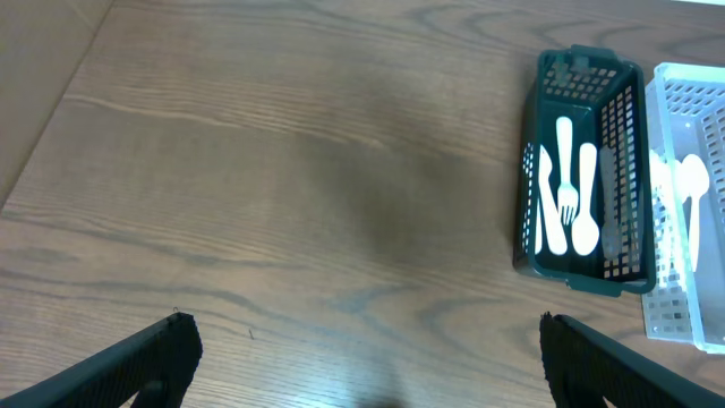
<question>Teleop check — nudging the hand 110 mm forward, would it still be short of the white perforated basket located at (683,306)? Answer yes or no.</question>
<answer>yes</answer>
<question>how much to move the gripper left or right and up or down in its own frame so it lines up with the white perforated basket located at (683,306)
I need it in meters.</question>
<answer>right by 0.331 m and down by 0.189 m</answer>
